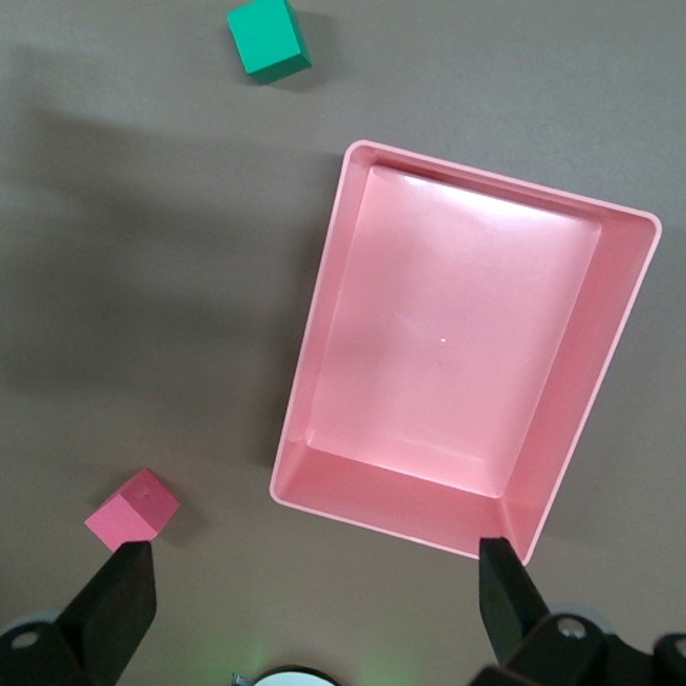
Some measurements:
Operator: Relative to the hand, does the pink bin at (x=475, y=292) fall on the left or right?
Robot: right
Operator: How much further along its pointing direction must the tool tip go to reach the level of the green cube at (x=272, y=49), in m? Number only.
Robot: 0.318
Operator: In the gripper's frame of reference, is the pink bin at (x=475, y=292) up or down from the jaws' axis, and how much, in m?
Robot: up: 0.067
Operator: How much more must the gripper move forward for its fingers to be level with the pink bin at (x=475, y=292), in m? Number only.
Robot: 0.375
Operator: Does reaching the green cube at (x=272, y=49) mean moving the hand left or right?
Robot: left
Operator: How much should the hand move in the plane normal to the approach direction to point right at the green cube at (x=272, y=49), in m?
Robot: left: 0.052; up: 0.266
